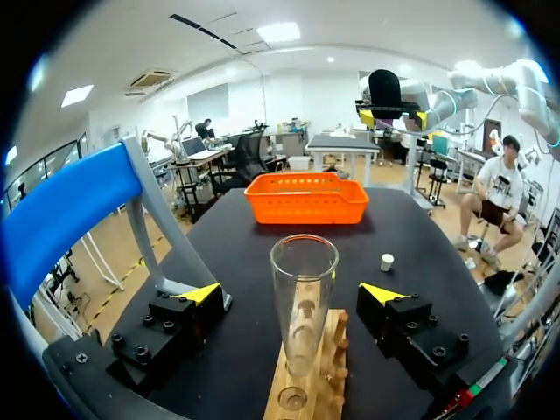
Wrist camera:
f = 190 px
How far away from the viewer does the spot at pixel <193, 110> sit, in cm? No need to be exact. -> approx. 468 cm
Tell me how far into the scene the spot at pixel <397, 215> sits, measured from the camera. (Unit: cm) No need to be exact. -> approx. 46 cm
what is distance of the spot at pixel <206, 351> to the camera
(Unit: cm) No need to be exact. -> approx. 19 cm
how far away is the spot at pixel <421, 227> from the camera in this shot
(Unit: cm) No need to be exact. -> approx. 40 cm
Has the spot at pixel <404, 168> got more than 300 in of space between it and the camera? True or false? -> false
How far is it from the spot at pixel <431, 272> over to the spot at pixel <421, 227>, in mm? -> approx. 171 mm
